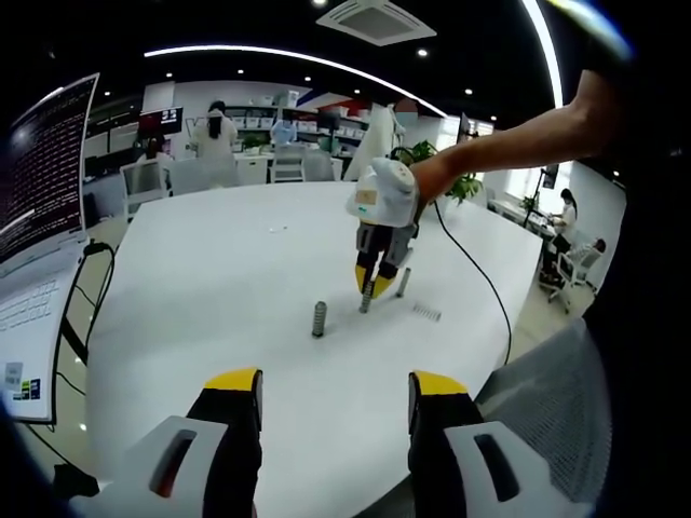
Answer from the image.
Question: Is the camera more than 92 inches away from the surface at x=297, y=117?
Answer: Yes.

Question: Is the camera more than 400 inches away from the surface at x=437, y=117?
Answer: No.

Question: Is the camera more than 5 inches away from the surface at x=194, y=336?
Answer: Yes.

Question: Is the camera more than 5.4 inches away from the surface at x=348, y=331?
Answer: Yes.

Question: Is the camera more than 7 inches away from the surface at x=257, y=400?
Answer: No.

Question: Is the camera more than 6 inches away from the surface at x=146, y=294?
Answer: Yes.

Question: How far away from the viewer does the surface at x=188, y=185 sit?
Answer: 38.7 inches.

